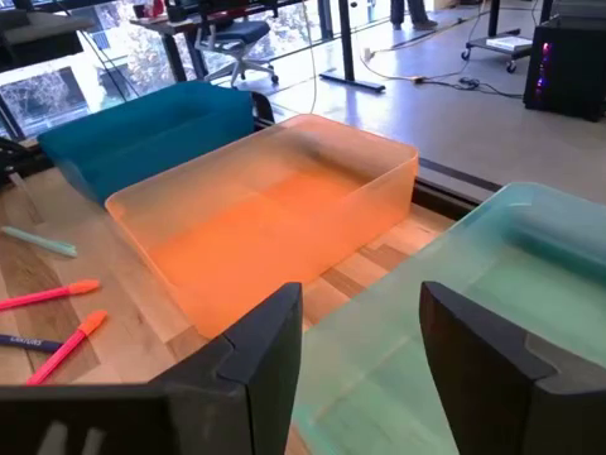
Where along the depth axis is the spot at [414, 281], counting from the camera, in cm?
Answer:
28.3 cm
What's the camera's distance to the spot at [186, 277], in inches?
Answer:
15.6 in
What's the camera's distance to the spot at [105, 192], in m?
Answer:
0.500 m
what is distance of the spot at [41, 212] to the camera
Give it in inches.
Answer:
21.4 in
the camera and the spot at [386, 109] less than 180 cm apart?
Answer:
no
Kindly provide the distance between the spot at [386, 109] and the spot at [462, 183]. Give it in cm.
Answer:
118.6 cm
